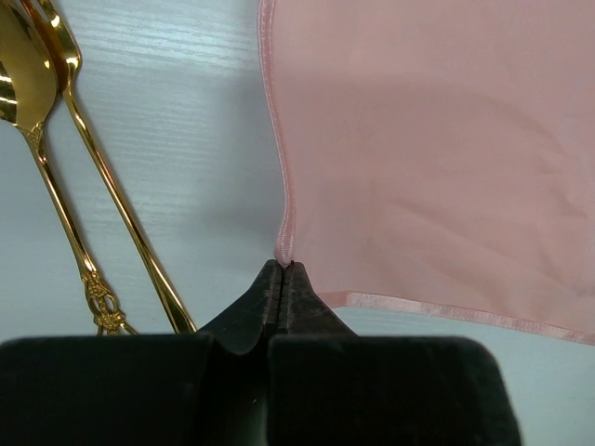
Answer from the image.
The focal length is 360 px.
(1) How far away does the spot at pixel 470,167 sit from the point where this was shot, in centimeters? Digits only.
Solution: 19.9
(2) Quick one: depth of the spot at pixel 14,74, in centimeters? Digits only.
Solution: 14.4
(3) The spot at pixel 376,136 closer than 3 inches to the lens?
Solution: nope
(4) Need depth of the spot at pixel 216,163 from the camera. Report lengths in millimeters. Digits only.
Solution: 182
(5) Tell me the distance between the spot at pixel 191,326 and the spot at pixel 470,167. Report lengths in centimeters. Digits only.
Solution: 18.2
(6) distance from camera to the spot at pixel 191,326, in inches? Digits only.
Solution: 8.3
